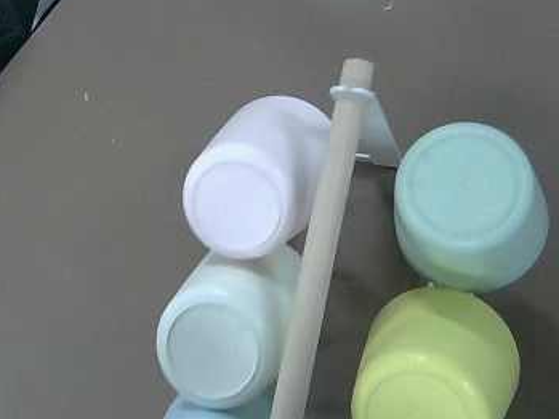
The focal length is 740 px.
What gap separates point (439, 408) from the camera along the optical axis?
1.021ft

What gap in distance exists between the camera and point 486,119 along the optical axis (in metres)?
0.482

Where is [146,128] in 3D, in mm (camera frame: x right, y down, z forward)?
(-98, -60, 542)

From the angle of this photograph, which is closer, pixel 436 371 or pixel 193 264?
pixel 436 371

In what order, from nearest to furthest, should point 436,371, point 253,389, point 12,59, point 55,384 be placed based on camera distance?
point 436,371
point 253,389
point 55,384
point 12,59

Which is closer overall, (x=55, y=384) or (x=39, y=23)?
(x=55, y=384)

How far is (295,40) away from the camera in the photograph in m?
0.521

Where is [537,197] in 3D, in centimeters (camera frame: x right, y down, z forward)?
(10.9, -0.5, 32.4)

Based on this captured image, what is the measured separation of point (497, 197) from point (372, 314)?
183mm

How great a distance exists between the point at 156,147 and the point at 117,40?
93mm

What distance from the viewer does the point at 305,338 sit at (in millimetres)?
314

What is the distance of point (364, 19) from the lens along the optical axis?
511mm

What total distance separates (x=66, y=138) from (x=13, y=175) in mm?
52

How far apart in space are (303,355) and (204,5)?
31.9 centimetres

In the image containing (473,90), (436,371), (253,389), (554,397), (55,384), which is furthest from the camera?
(55,384)

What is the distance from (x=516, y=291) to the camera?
0.463m

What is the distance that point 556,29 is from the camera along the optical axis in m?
0.480

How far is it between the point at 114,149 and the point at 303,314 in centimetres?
28.0

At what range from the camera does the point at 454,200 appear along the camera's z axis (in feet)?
1.052

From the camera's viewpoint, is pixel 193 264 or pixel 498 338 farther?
pixel 193 264

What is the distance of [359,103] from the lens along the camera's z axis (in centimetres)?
32.4

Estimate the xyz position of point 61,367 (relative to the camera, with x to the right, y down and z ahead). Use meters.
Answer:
(-0.156, 0.113, 0.530)

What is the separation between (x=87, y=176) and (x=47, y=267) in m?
0.074
